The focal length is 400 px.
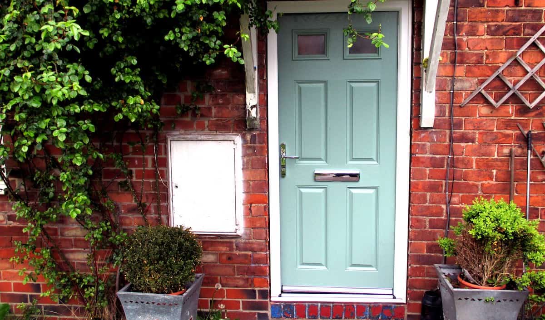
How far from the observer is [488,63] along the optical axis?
109 inches

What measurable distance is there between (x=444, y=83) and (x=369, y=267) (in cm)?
148

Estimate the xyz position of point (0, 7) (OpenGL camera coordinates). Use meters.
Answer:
(-1.52, 0.85, -2.25)

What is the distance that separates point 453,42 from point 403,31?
338mm

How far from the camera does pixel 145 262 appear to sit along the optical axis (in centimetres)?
252

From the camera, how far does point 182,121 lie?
3.00 metres

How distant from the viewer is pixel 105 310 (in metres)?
3.05

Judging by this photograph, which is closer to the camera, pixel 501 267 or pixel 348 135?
pixel 501 267

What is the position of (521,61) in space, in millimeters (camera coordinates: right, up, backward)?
(1684, 666, -2730)

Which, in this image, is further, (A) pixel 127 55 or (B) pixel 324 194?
(B) pixel 324 194

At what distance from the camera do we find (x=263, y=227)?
3043 millimetres

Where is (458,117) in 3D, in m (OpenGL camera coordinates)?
(1.30, 0.30, -2.83)

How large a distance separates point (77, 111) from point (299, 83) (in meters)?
1.52

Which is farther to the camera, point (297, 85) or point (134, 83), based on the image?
point (297, 85)

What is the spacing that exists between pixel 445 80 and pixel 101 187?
8.64ft

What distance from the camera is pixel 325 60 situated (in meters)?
2.97

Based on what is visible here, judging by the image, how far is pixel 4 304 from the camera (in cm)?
322

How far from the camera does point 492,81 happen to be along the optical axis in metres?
2.78

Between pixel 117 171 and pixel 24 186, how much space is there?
2.33ft

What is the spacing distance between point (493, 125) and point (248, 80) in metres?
1.74

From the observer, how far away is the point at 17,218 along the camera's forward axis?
2957mm
